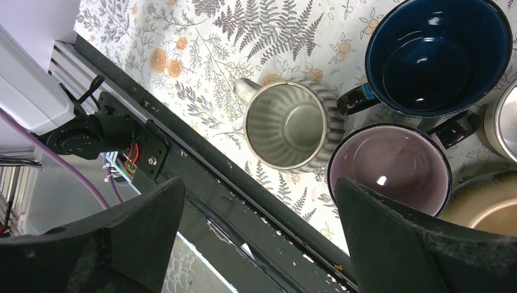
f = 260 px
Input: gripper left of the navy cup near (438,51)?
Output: yes
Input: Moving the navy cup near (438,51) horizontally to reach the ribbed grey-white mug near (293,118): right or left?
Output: left
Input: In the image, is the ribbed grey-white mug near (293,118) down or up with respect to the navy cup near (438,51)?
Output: down
